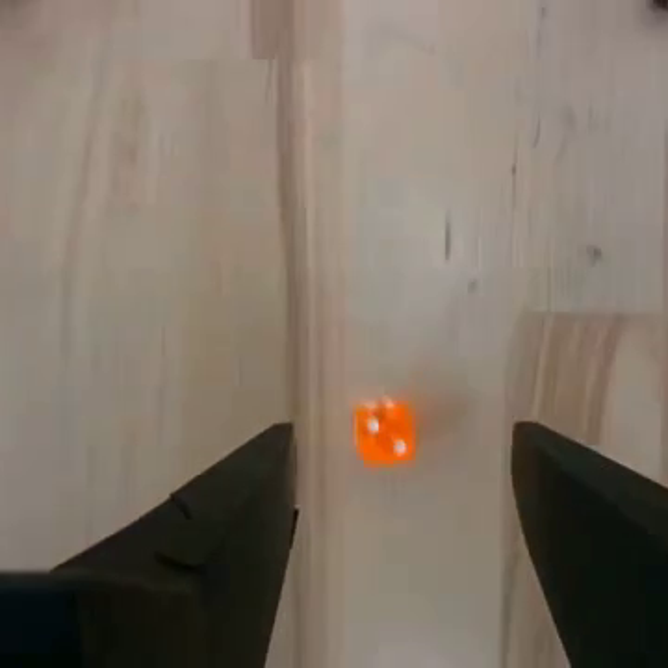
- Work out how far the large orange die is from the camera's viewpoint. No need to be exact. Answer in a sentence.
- The camera sees the large orange die at a depth of 15 cm.
